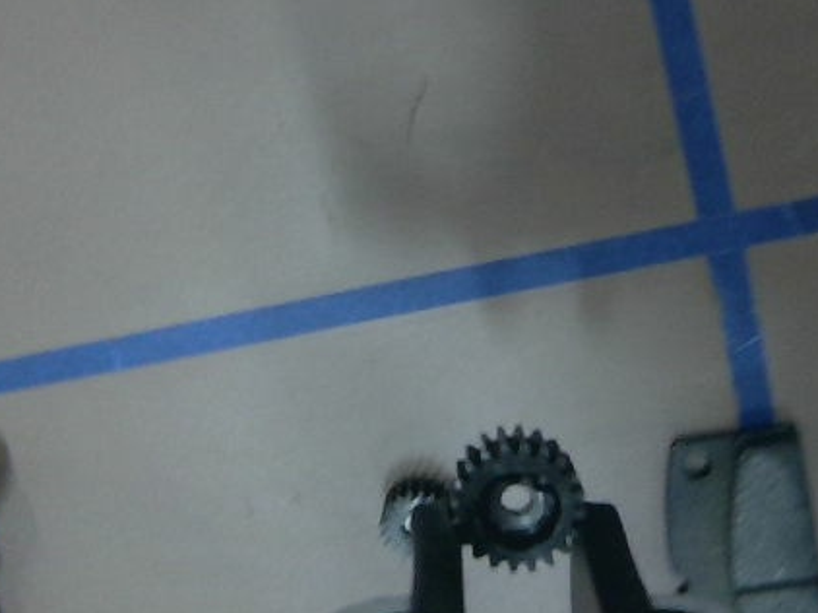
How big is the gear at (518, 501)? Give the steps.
Real size ~ 2.3 cm
Edge pixels: (518, 427), (518, 565)
Size in the image = 565 - 427 = 138 px
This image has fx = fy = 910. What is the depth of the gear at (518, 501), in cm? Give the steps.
Depth = focal length * real size / size in the image = 910 * 2.3 / 138 = 15.2 cm
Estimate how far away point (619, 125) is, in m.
0.238
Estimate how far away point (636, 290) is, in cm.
24.6
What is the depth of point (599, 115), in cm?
23.9
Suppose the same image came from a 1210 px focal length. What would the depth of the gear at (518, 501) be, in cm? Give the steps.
Depth = focal length * real size / size in the image = 1210 * 2.3 / 138 = 20.2 cm
